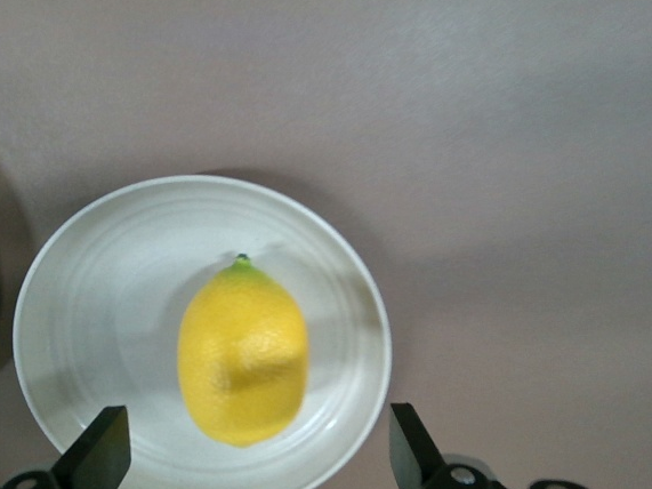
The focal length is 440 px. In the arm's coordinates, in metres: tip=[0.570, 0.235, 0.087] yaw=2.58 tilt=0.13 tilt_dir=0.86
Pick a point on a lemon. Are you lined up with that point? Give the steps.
Lemon: at (243, 353)
Where the gripper would land: (265, 369)
Offset right in the picture ≈ -0.008 m
Offset up in the picture ≈ 0.008 m
Picture right, in the arm's axes = (cos(yaw), sin(yaw)) = (cos(2.58), sin(2.58)) = (-0.846, 0.533)
Picture up, in the arm's axes = (-sin(yaw), cos(yaw)) = (-0.533, -0.846)
Move = offset right * picture right + offset up * picture up = -0.008 * (-0.846, 0.533) + 0.008 * (-0.533, -0.846) = (0.003, -0.011) m
Target = tip + move = (0.570, 0.235) + (0.003, -0.011) = (0.573, 0.224) m
Distance to move = sqrt(0.003^2 + (-0.011)^2) = 0.011 m
Lined up (within 0.02 m)? 0.011 < 0.02, so yes
